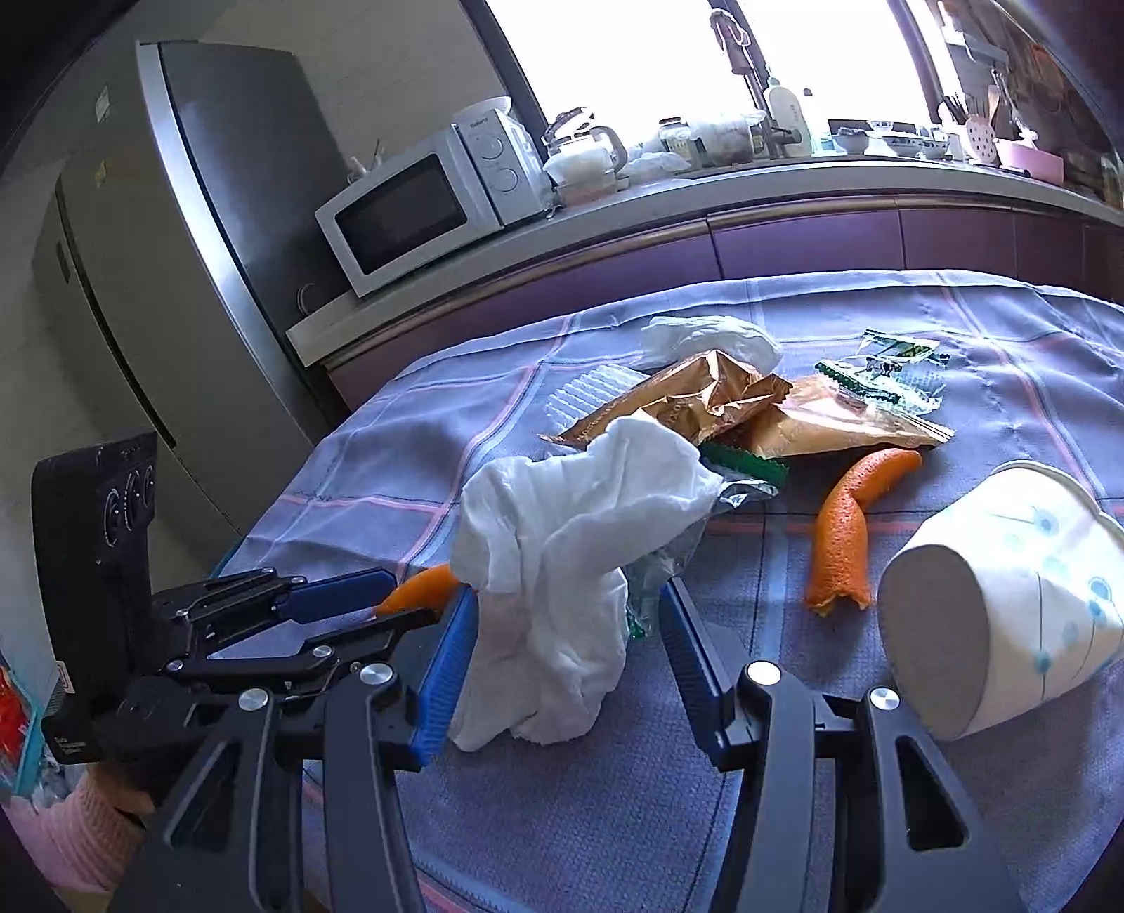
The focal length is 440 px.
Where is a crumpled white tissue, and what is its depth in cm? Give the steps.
Pixel: (563, 547)
Edge pixels: (455, 529), (625, 620)
Size in the image = √((625 − 455)² + (620 − 529)²) = 193 px
Actual size ≈ 5.7 cm
Depth = focal length × actual size / size in the image = 440 × 5.7 / 193 = 13.0 cm
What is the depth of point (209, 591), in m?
0.152
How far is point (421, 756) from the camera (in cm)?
6.3
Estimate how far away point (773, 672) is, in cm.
7.3
